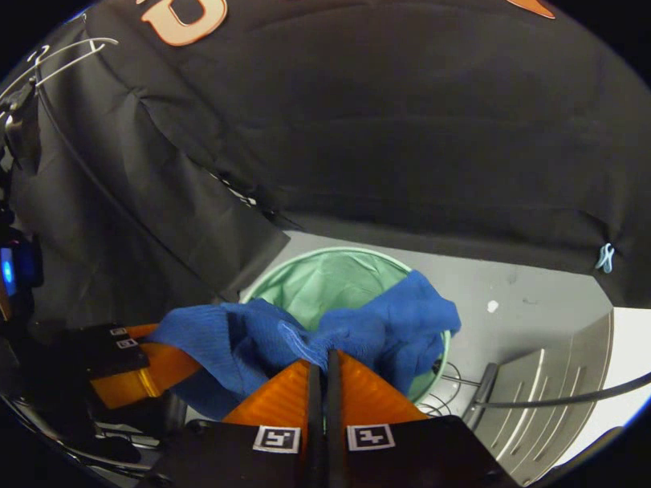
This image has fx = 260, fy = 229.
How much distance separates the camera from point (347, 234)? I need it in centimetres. 106.5 centimeters
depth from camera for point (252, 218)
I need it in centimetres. 108.1 centimeters
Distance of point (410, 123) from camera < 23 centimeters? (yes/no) No
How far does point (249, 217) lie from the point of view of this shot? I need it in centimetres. 107.5 centimeters
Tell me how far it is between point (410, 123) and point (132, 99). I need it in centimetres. 98.8 centimeters
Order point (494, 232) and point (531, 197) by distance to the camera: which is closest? Point (531, 197)
